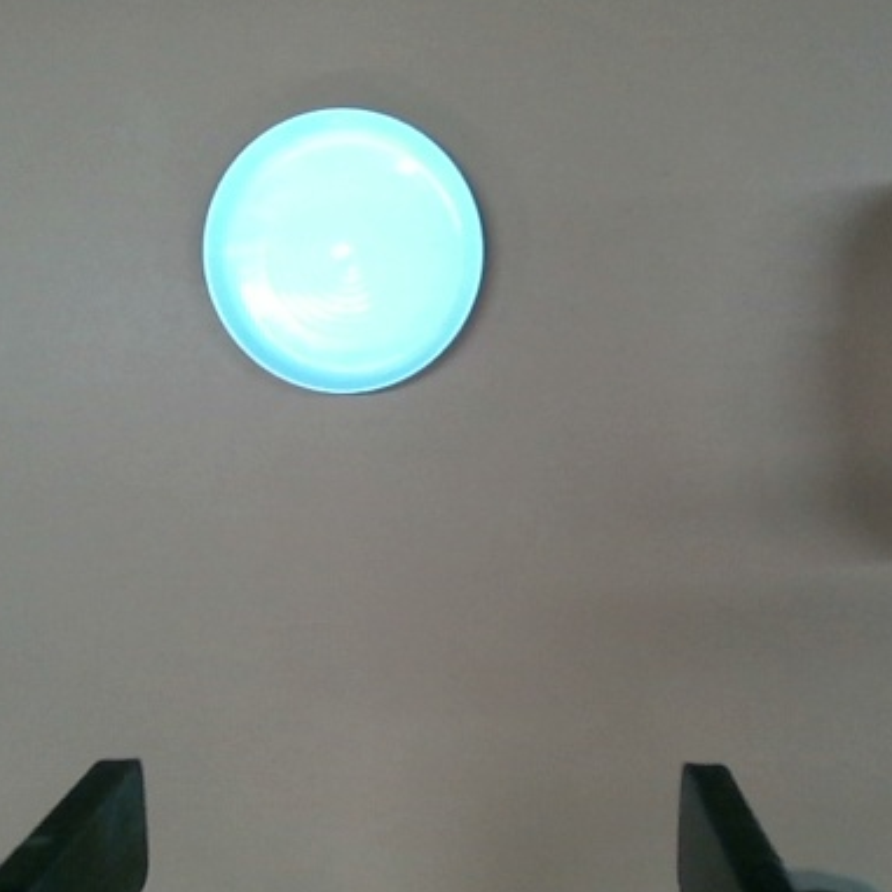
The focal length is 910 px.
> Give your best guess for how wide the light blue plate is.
18.5cm
